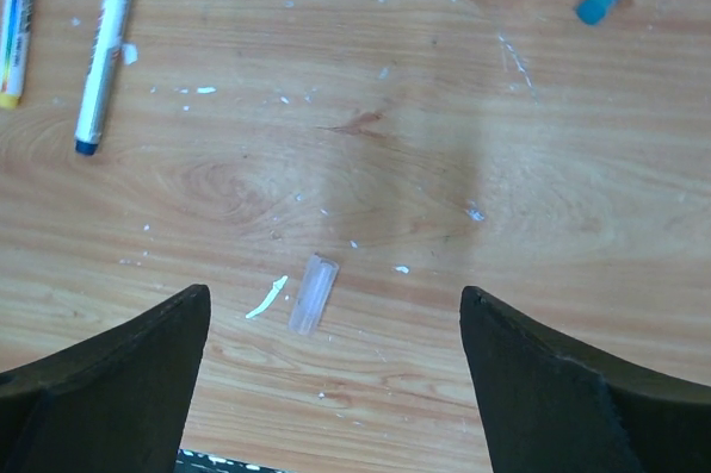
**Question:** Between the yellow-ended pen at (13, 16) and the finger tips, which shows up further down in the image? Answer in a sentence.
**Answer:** The finger tips are further down in the image.

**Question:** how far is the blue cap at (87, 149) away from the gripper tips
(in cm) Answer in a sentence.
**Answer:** Measured from the fingertips, the blue cap at (87, 149) is 15.2 cm away.

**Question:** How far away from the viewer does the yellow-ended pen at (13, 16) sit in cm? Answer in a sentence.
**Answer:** Looking through the camera, the yellow-ended pen at (13, 16) is about 21.1 cm away.

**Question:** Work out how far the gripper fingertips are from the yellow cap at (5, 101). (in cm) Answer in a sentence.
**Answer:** The yellow cap at (5, 101) lies roughly 19.5 cm from the fingertips.

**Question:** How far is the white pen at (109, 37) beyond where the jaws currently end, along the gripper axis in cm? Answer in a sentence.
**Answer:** The forward offset of the white pen at (109, 37) from the gripper's fingertips along the gripper's axis is 12.1 cm.

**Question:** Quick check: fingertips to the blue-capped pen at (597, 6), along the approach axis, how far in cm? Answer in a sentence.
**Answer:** In the gripper's forward direction, the gap from the tips to the blue-capped pen at (597, 6) measures 9.8 cm.

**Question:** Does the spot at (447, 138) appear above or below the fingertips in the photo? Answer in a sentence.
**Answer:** In the photo, the spot at (447, 138) is above the fingertips.

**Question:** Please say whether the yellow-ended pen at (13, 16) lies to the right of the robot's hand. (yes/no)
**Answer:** No.

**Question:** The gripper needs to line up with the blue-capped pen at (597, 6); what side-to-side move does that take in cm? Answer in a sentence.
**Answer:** The sideways correction needed to align the end effector with the blue-capped pen at (597, 6) is 10.5 cm to the right.

